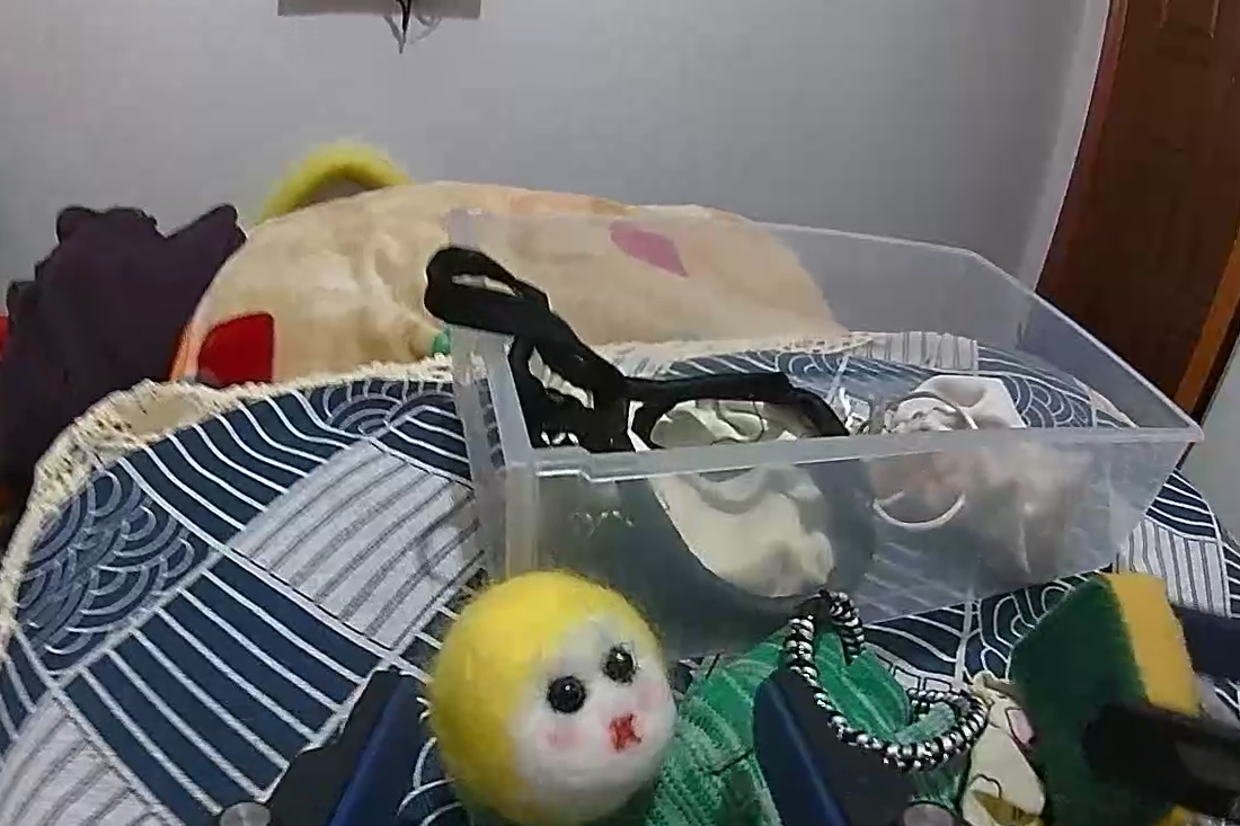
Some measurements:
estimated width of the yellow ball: 44 mm
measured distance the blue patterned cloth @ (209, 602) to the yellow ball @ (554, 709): 132 mm
